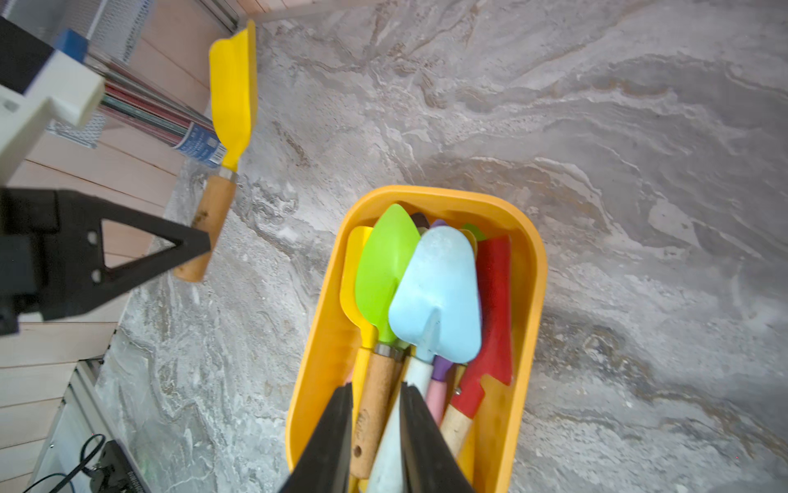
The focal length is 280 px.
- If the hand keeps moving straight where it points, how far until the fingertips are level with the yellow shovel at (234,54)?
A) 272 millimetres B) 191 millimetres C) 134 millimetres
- B
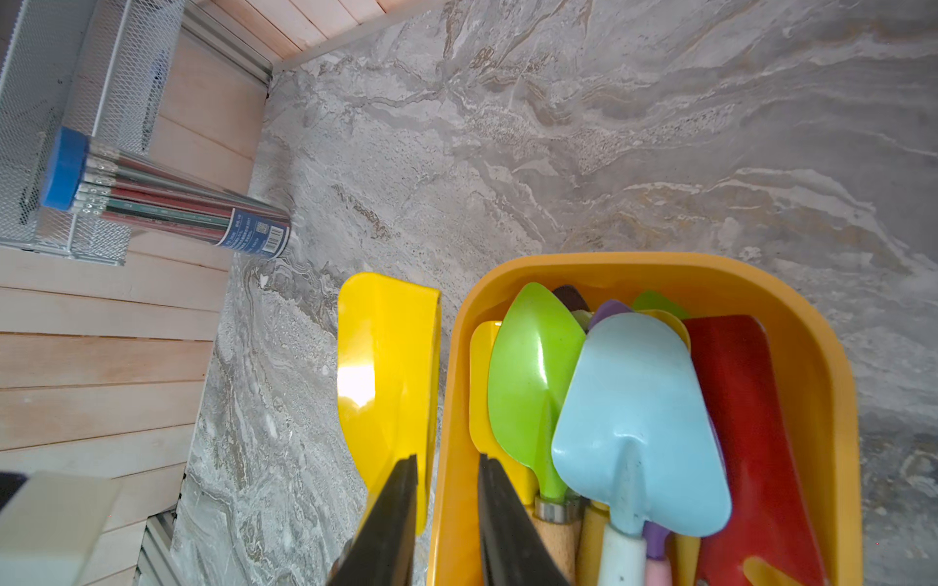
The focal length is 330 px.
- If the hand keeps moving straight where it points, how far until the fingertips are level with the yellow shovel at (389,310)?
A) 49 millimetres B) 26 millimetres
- A
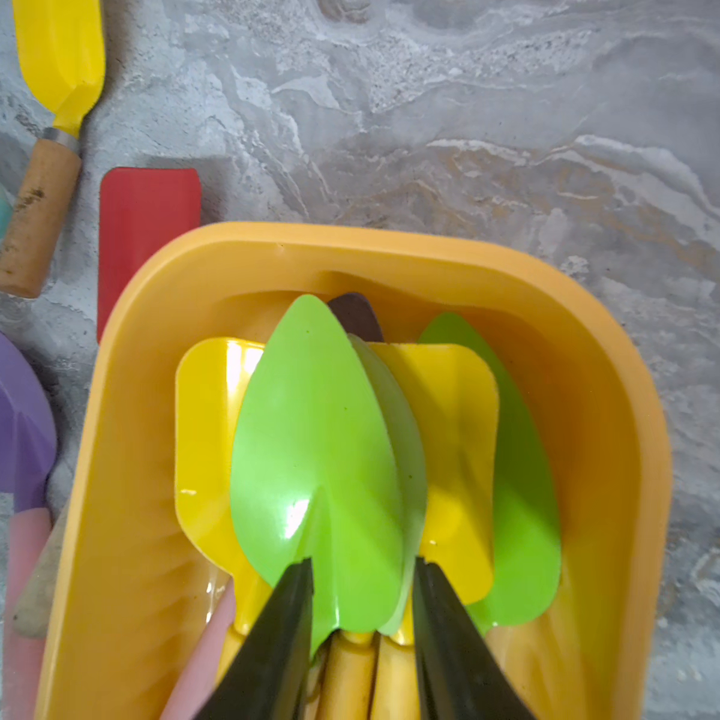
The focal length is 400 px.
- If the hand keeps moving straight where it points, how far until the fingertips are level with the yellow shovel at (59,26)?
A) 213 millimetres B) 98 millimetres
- A
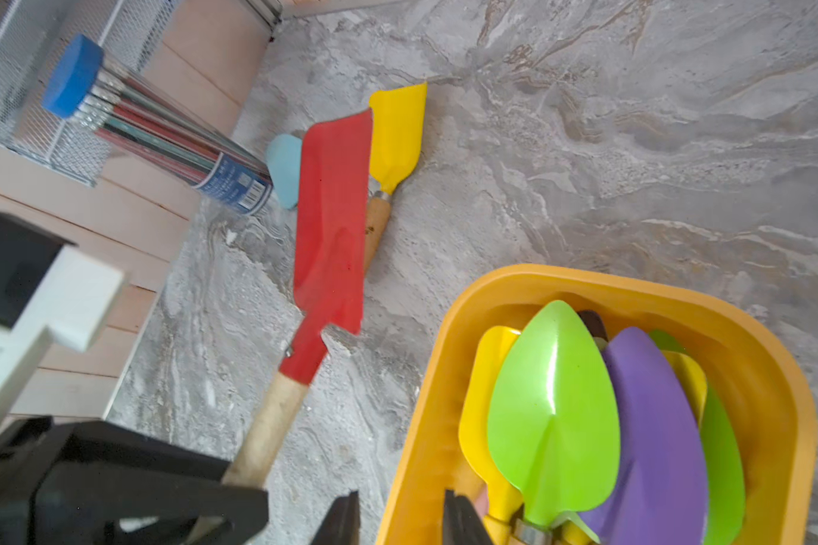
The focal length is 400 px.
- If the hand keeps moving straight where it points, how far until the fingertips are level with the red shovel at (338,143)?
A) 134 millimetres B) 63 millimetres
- A
